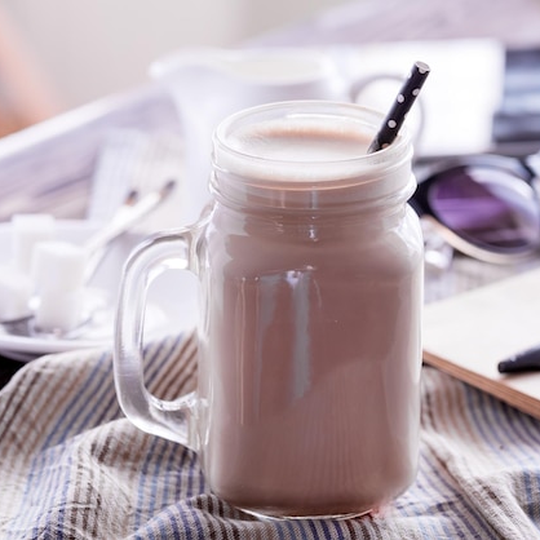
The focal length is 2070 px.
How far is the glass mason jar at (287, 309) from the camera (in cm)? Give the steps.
Edge pixels: (276, 102), (276, 518)
Physical span ≈ 13.0 cm
Span in pixels = 518 - 102 = 416 px
Depth = focal length * physical span / span in pixels = 2070 * 13.0 / 416 = 64.7 cm
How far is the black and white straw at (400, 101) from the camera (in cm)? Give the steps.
Edge pixels: (425, 63), (378, 151)
Physical span ≈ 3.1 cm
Span in pixels = sqrt((425 - 378)^2 + (151 - 63)^2) = 100 px
Depth = focal length * physical span / span in pixels = 2070 * 3.1 / 100 = 64.2 cm
